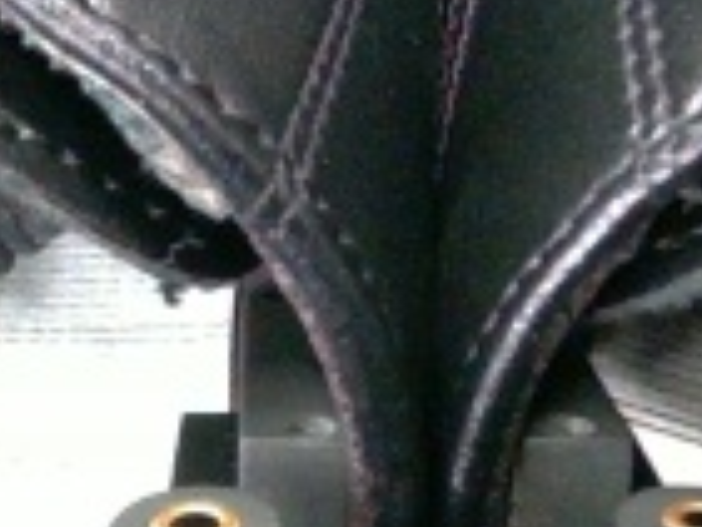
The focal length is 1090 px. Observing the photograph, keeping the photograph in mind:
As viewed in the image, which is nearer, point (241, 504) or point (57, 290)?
point (241, 504)

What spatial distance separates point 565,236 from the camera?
0.07m

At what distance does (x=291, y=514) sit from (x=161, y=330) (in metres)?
0.10

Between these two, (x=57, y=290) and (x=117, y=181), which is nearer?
(x=117, y=181)

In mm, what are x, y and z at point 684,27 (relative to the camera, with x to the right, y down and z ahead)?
(22, -15, 72)

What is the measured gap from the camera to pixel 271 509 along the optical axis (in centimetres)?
7.1

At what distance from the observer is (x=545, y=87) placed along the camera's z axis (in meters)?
0.08

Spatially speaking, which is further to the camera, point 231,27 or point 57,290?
point 57,290

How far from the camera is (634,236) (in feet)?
0.23

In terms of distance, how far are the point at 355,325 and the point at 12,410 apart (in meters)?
0.11

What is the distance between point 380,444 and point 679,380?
0.299 ft

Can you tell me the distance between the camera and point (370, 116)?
0.09 meters

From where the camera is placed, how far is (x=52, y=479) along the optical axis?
0.17 meters

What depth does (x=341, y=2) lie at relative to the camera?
8.9cm

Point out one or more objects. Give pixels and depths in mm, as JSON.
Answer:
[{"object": "black leather shoes", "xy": [321, 77], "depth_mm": 82}]

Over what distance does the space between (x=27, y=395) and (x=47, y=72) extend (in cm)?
10.6

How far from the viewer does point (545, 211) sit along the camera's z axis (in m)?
0.07

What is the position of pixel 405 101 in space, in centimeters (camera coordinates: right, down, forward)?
(0.5, -1.4, 9.4)
